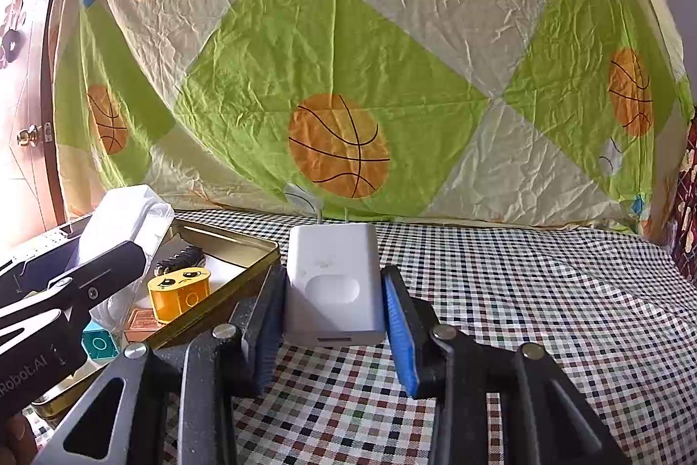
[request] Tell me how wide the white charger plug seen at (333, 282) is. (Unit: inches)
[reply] I'd say 1.4in.
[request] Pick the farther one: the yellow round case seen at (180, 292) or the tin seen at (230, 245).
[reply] The tin is the farther one.
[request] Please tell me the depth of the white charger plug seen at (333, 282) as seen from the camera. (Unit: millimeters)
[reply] Estimated at 109mm.
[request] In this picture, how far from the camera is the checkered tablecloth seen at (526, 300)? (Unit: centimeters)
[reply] Estimated at 26.9cm.
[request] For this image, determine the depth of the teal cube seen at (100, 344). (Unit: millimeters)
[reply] Roughly 172mm from the viewpoint.
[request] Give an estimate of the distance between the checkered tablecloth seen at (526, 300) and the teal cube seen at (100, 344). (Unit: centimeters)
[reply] About 41.5cm apart.
